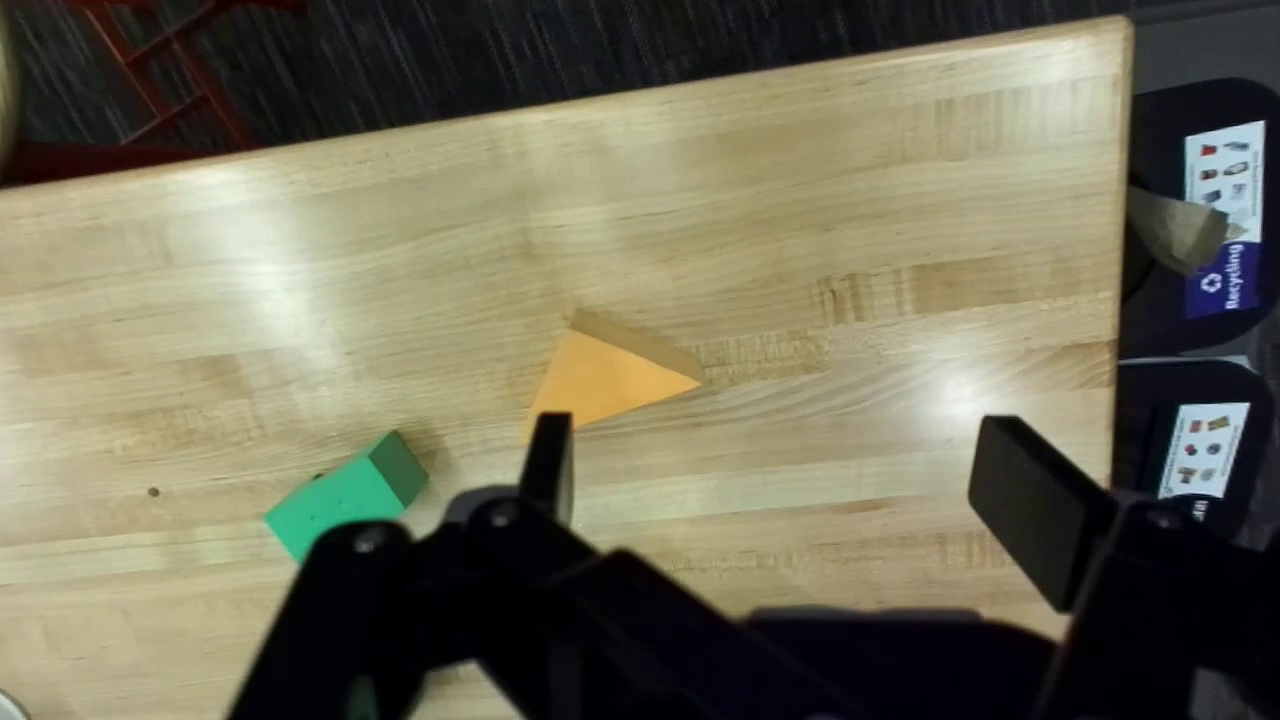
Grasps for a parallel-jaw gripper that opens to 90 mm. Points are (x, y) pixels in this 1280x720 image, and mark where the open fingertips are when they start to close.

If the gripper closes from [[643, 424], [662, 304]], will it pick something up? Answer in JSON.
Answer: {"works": true}

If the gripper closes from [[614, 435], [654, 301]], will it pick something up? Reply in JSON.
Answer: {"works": true}

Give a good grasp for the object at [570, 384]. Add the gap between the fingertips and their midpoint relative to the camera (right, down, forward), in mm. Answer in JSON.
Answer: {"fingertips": [[574, 409], [633, 308]], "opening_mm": 66, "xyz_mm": [-20, 0, 393]}

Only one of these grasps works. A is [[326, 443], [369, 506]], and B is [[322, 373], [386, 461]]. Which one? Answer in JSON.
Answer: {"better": "A", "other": "finger_hits_object"}

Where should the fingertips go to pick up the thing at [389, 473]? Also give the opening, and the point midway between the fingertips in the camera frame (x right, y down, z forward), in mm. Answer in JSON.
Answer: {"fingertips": [[308, 446], [375, 512]], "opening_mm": 54, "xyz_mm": [-172, 69, 424]}

